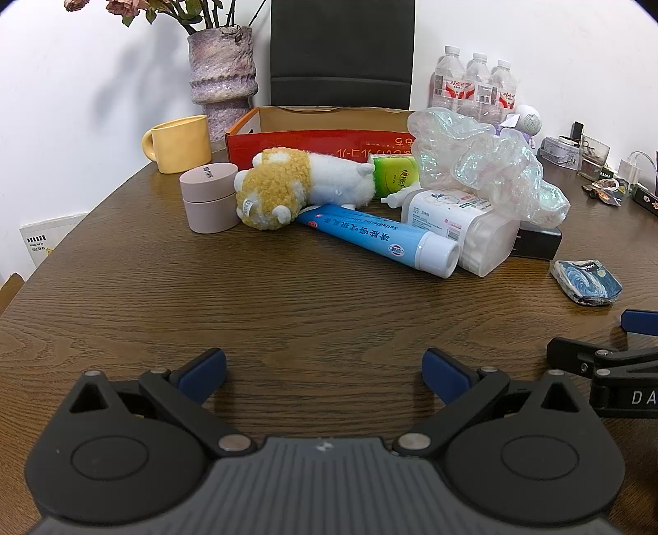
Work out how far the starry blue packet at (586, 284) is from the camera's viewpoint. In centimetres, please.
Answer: Roughly 18.9 cm.
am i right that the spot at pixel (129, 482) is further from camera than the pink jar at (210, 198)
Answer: no
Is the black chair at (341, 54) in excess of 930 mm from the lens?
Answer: no
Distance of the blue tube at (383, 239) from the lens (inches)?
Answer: It's 8.4 in away.
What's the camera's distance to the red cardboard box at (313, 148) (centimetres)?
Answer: About 29.5 cm from the camera.
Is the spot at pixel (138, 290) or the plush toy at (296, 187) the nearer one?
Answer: The spot at pixel (138, 290) is closer.
